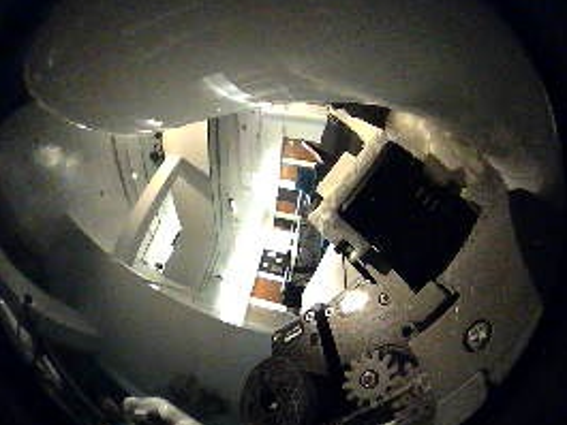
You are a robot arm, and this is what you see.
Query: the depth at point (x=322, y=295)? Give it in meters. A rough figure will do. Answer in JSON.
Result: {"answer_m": 0.8}
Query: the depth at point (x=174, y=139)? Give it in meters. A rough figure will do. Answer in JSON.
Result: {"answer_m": 2.9}
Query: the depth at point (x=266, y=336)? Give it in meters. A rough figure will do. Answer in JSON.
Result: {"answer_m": 1.8}
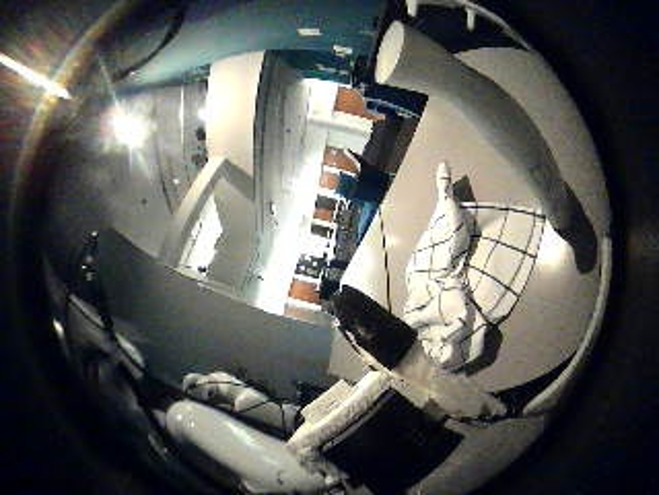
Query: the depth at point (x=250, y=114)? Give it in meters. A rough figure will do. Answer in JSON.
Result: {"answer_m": 2.2}
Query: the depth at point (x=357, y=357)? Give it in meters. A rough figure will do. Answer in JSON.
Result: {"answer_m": 0.6}
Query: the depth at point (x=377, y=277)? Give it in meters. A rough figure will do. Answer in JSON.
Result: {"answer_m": 0.7}
